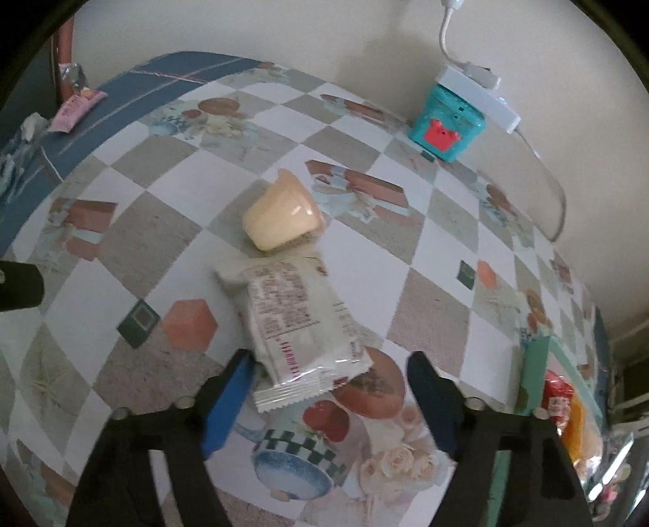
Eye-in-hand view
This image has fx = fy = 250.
How far off is the white snack packet @ (300,320) from whoever took this picture? Give it in mm. Tell me briefly. -> Depth: 116 millimeters.
What's the z-distance of the spot at (328,199) from the camera? Give it in mm. Tell me briefly. -> Approximately 179 millimeters.
What's the range from the camera to the pale yellow jelly cup @ (282,219)? Give it in mm. Tell me briefly. -> About 128 millimeters.
Check whether the teal box @ (446,122) lies at a greater depth than the spot at (419,108). (yes/no) -> No
